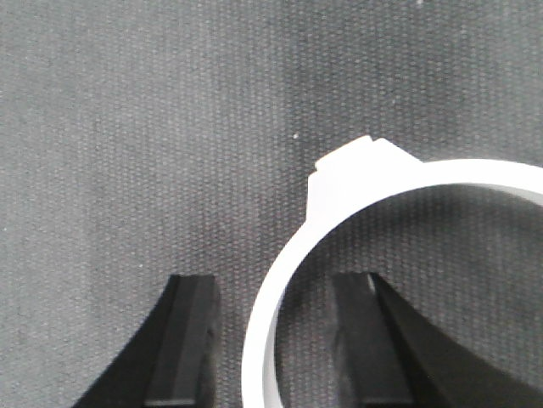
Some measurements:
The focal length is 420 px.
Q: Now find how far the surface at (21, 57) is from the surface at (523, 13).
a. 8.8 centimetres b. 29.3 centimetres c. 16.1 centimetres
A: c. 16.1 centimetres
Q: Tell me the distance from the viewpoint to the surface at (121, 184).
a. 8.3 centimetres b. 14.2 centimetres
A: b. 14.2 centimetres
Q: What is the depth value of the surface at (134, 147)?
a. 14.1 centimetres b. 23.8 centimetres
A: a. 14.1 centimetres
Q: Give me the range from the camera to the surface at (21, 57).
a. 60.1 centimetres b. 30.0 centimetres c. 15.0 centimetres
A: c. 15.0 centimetres
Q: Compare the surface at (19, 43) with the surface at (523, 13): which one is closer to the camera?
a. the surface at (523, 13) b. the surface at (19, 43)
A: a. the surface at (523, 13)
